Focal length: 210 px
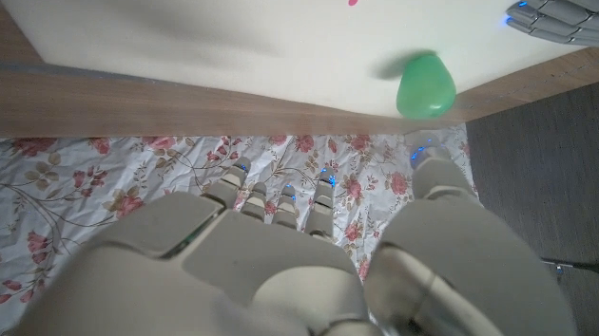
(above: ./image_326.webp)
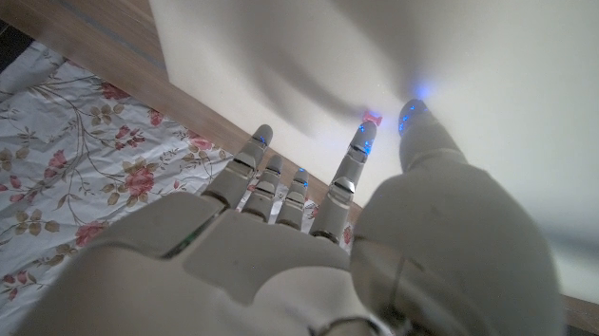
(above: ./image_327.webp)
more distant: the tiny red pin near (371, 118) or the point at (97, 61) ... point at (97, 61)
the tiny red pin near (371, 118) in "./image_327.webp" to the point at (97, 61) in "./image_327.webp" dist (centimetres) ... 47.9
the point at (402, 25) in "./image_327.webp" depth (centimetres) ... 10.2
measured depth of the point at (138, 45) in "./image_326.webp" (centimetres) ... 20.6
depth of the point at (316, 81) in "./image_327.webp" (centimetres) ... 16.1
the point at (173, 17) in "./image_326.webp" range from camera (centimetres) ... 18.2
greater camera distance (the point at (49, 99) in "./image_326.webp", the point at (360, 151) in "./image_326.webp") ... point at (360, 151) in "./image_326.webp"
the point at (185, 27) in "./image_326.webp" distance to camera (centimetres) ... 19.4
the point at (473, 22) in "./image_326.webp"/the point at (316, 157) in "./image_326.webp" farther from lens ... point at (316, 157) in "./image_326.webp"
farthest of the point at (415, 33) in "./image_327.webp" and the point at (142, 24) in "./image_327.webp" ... point at (142, 24) in "./image_327.webp"
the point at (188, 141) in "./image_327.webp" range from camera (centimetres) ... 52.4
